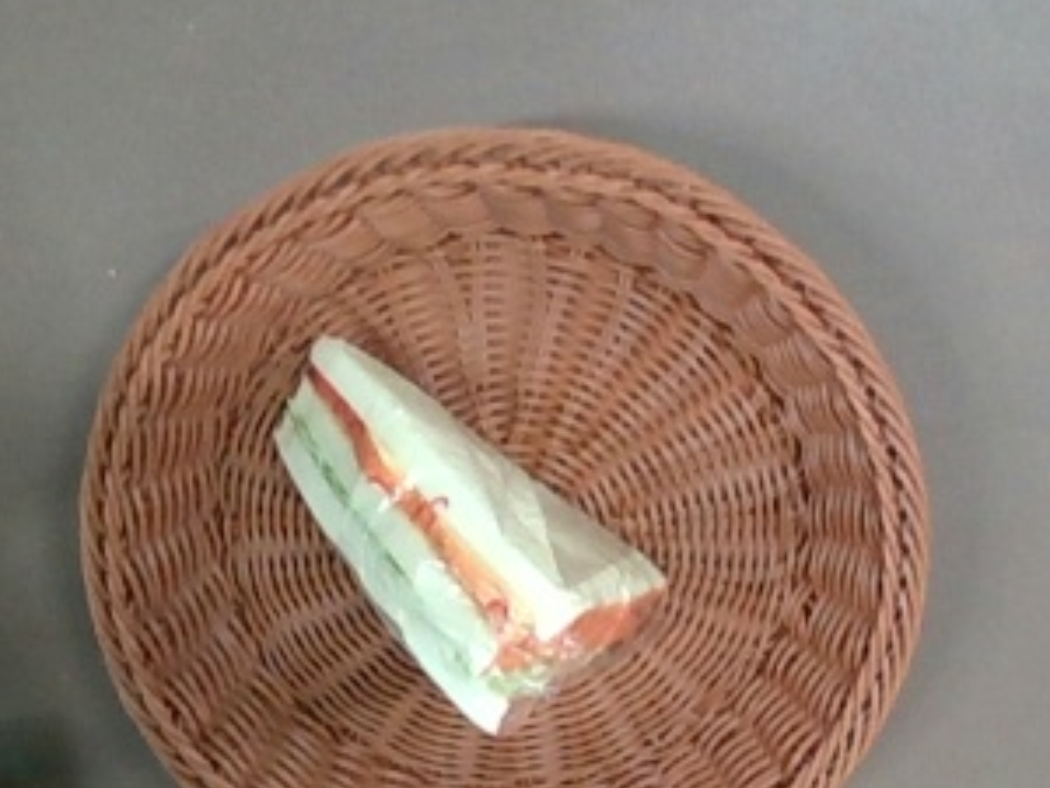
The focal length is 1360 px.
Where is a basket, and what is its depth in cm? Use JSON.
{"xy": [218, 386], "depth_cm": 47.6}
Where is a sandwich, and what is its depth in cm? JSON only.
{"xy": [467, 534], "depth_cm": 44.0}
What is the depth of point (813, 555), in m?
0.501
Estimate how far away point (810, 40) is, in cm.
47.4
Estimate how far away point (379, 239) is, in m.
0.456
